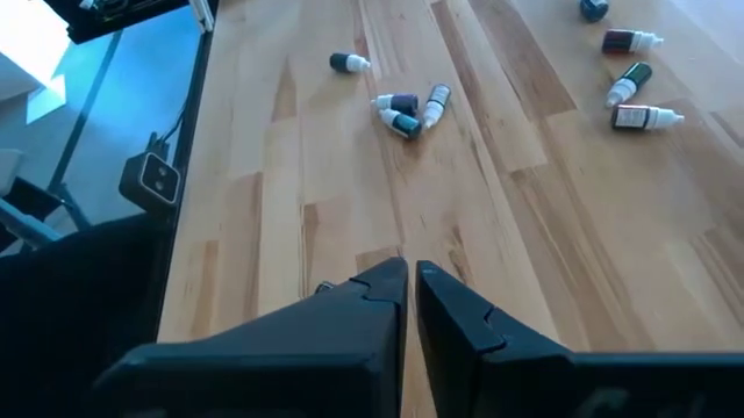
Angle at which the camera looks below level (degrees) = 56
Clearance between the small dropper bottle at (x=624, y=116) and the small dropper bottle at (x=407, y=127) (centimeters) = 16
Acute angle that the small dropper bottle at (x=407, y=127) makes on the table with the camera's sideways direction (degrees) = 39
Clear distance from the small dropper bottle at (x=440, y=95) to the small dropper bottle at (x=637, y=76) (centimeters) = 14
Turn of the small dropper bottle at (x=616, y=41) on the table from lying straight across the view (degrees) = 26
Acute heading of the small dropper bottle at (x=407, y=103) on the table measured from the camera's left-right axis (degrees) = 21
